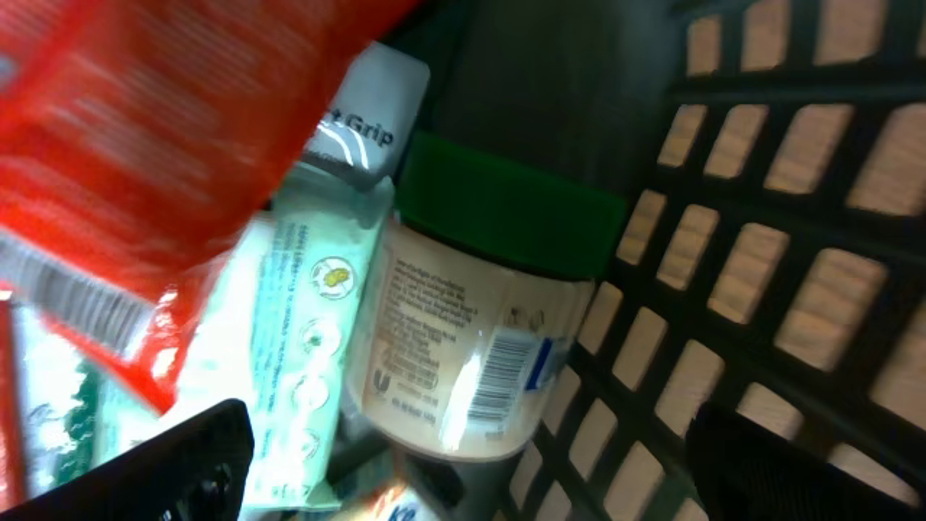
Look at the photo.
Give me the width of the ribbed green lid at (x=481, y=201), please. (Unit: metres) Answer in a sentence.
The ribbed green lid at (x=481, y=201) is approximately 0.023 metres in width.
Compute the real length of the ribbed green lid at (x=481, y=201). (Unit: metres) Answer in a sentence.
Physically, the ribbed green lid at (x=481, y=201) is about 0.062 metres in length.
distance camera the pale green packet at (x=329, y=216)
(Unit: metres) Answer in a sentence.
From the viewpoint of this photo, the pale green packet at (x=329, y=216) is 0.139 metres away.
